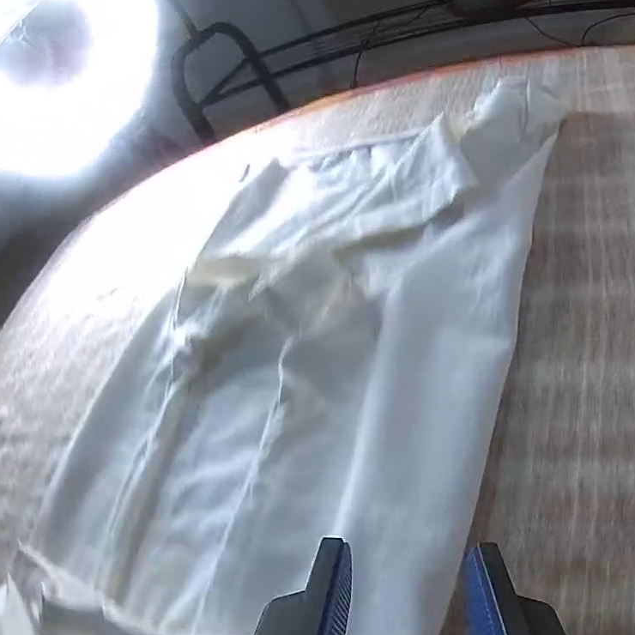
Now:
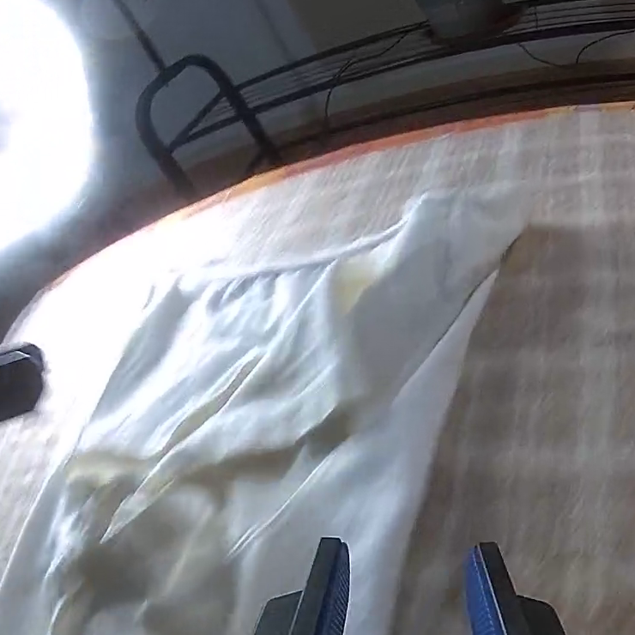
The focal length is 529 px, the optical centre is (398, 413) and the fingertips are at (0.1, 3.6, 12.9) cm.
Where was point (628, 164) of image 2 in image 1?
out of view
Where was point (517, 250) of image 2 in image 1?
[568, 123]
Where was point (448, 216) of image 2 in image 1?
[523, 92]
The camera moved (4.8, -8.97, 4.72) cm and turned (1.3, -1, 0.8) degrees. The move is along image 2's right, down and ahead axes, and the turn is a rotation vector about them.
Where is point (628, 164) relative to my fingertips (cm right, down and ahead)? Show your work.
Match in image 1: out of view, so can't triangulate
Depth ≈ 21.6 cm
Right of the camera ≈ 11.1 cm
Down from the camera ≈ -12.0 cm
Offset = (right, down, depth) - fingertips = (11.1, -12.0, 21.6) - (0.1, 3.6, 12.9) = (11.0, -15.6, 8.7) cm
Between the fingers? no
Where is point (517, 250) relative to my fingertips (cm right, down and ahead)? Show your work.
Match in image 1: (568, 123)
Lens distortion: too large to triangulate
Depth ≈ 20.8 cm
Right of the camera ≈ 4.9 cm
Down from the camera ≈ -6.8 cm
Offset = (right, down, depth) - fingertips = (4.9, -6.8, 20.8) - (0.1, 3.6, 12.9) = (4.8, -10.4, 7.9) cm
Between the fingers? no
